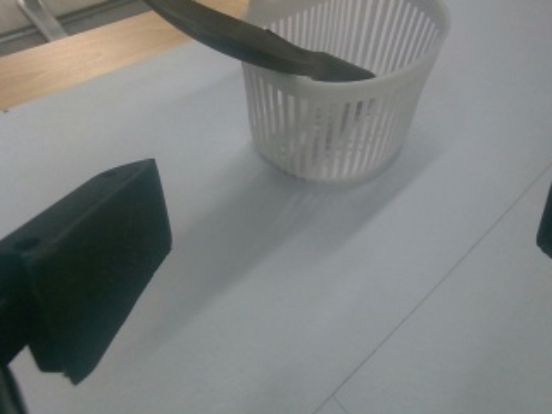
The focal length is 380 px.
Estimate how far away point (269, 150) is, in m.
0.254
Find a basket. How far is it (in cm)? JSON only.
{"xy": [328, 126], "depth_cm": 21.0}
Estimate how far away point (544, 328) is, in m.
0.224
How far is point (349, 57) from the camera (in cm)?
30.6
